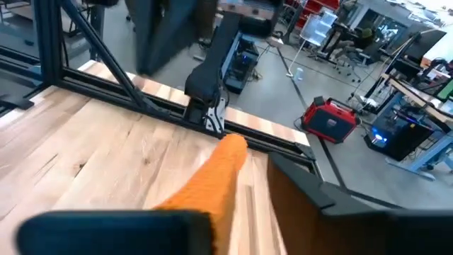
[request] In a straight line, how far is the orange fabric at pixel [207, 195] from the fingertips?
Options: 4.7 centimeters | 10.3 centimeters | 2.1 centimeters
[reply] 4.7 centimeters
